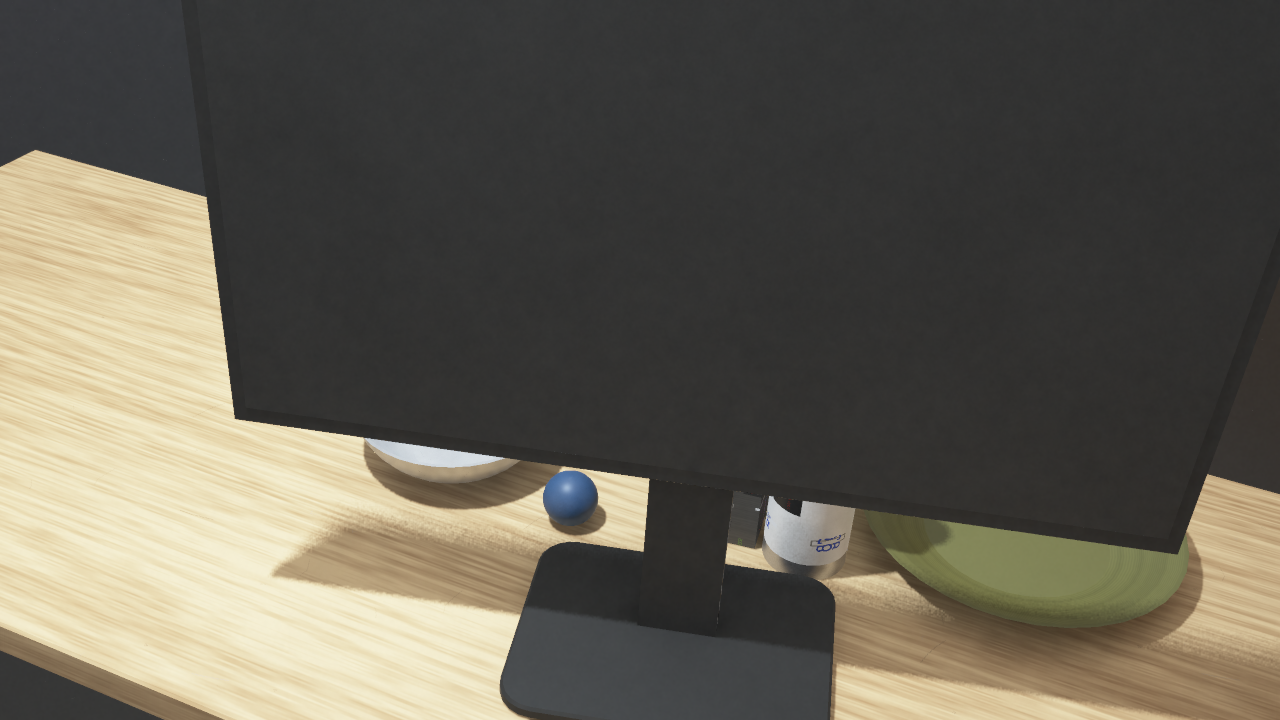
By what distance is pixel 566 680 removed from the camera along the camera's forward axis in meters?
0.904

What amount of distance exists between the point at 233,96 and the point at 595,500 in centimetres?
42.2

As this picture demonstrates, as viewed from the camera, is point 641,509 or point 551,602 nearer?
point 551,602

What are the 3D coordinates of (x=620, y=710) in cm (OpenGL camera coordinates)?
(-1.3, -22.9, -88.5)

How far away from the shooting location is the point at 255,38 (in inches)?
29.29

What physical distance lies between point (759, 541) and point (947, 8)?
492 mm

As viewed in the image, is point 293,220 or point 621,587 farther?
point 621,587

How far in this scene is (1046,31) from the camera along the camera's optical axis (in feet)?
2.218

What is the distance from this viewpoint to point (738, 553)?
3.399ft

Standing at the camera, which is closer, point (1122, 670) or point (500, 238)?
point (500, 238)

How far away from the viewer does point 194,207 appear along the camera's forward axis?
4.753 feet

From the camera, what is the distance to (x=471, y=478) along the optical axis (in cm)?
105.1

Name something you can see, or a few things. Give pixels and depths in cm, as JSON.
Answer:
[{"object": "ball", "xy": [570, 498], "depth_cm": 102.4}]

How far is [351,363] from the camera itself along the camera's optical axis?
85.4 cm

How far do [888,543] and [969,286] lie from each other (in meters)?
0.318

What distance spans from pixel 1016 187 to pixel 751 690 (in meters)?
0.384

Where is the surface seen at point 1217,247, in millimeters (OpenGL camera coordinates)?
(308, 60, -724)

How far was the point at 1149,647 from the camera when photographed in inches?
38.49
